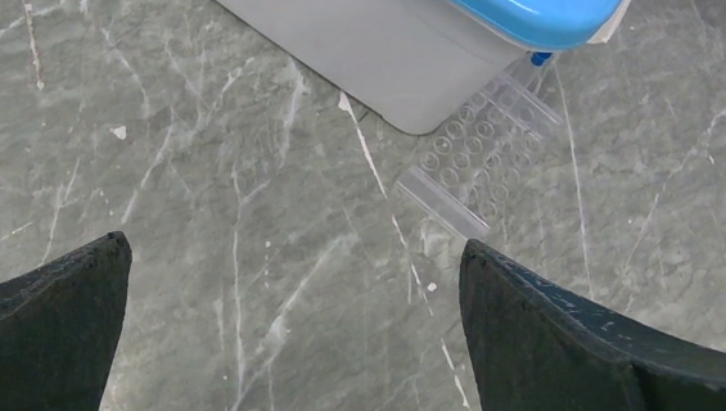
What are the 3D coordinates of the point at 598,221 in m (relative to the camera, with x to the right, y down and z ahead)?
(0.201, 0.013, 0.495)

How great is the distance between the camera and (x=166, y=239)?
37.9 centimetres

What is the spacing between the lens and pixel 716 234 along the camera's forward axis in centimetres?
53.1

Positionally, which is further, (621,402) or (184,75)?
(184,75)

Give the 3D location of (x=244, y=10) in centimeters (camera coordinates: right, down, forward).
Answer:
(-9.5, -15.5, 43.0)

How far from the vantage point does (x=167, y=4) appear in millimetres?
436

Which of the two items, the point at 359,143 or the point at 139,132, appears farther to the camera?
the point at 359,143

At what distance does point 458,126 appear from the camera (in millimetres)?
482

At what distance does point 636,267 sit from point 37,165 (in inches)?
18.94

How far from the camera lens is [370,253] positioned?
422 mm

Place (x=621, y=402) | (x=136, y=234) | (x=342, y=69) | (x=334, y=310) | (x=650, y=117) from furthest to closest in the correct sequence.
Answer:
1. (x=650, y=117)
2. (x=342, y=69)
3. (x=334, y=310)
4. (x=136, y=234)
5. (x=621, y=402)

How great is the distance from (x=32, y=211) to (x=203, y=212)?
0.374ft

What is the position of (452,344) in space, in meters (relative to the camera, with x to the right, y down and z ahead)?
(0.065, 0.102, 0.419)

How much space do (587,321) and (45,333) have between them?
0.095 meters

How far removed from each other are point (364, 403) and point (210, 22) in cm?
31.8

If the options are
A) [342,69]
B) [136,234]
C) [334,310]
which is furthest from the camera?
[342,69]

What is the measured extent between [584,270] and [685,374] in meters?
0.434

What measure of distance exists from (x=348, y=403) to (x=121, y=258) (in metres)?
0.280

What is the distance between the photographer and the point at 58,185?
0.367 meters

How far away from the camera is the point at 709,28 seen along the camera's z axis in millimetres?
624

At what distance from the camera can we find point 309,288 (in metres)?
0.399

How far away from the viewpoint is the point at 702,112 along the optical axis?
0.578 metres

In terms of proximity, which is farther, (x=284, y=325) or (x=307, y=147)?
(x=307, y=147)
